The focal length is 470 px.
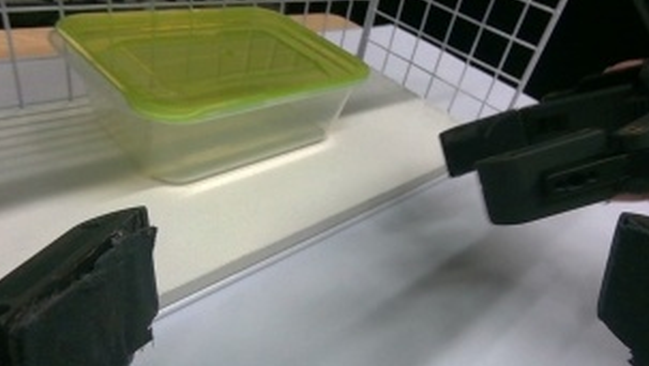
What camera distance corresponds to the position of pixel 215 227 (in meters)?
0.22

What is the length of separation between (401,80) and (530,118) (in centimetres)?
26.0

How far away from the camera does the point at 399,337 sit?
0.695 feet

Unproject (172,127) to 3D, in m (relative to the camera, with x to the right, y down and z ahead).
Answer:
(-0.068, -0.025, 0.213)

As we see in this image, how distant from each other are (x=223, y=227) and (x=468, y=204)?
173 mm

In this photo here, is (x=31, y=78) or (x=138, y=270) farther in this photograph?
(x=31, y=78)

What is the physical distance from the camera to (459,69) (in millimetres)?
547

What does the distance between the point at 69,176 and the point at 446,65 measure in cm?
43.9

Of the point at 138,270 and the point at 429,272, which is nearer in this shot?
the point at 138,270

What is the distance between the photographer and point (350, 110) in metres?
0.36

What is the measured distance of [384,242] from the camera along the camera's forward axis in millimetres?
265

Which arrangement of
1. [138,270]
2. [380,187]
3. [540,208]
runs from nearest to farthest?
1. [138,270]
2. [540,208]
3. [380,187]

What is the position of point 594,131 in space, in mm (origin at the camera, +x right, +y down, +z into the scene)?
(85, -16, 145)

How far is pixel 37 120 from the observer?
0.854 ft

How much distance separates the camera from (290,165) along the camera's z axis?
28.1cm

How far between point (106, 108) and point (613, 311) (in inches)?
9.46

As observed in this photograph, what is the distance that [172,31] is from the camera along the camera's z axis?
29.1 cm

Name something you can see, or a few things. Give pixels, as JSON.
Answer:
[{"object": "yellow-green lid", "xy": [202, 88]}]
